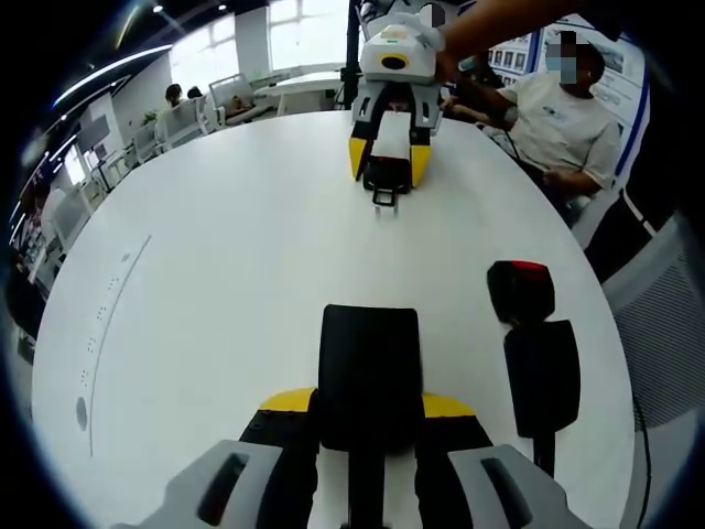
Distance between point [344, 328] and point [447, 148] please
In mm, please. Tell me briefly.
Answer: The 3D distance between point [344, 328] and point [447, 148] comes to 368 millimetres.
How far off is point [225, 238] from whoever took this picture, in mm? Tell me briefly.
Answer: Along the camera's viewing axis, point [225, 238] is 197 millimetres out.
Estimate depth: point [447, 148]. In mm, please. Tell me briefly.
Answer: Point [447, 148] sits 331 millimetres from the camera.
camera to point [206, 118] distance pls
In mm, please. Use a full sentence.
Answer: As far as I can tell, point [206, 118] is 1826 millimetres from the camera.
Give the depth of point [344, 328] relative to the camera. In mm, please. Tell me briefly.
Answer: The distance between the lens and point [344, 328] is 110 millimetres.
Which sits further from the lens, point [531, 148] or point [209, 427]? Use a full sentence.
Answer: Between point [531, 148] and point [209, 427], the one that lies farther from the camera is point [531, 148].
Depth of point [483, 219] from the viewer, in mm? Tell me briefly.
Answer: Point [483, 219] has a depth from the camera of 219 millimetres.
